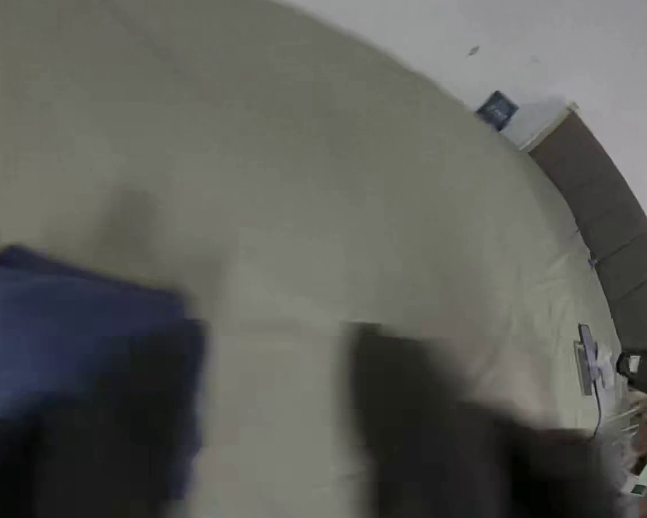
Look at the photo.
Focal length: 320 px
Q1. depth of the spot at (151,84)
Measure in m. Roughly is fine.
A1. 0.31 m

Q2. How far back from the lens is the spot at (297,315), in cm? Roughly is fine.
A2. 30 cm

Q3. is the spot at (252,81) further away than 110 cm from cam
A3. no

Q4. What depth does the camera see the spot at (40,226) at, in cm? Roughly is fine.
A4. 19 cm

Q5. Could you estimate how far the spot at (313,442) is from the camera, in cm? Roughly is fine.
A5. 25 cm

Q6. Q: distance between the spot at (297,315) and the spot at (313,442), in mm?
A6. 117 mm

